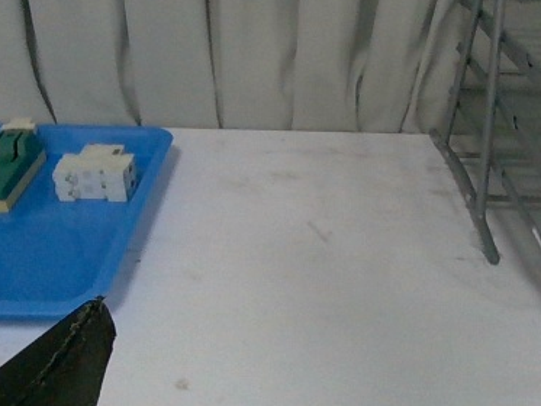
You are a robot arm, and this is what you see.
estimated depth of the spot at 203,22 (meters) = 0.675
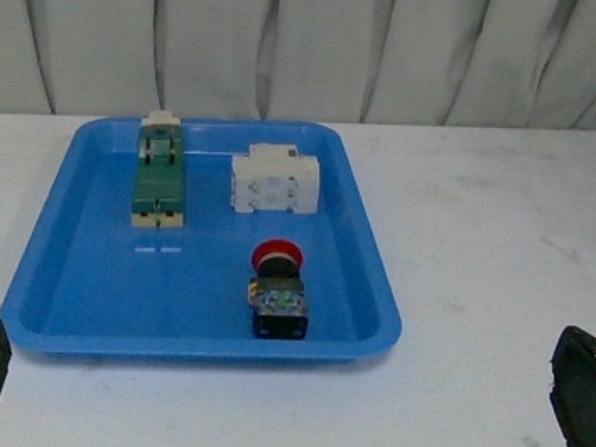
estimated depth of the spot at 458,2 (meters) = 0.685
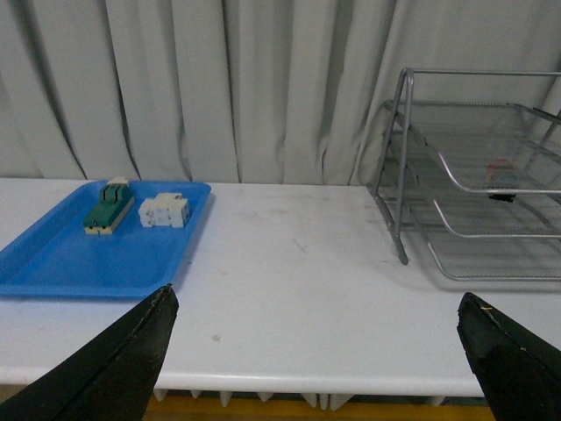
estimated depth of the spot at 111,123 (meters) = 0.683
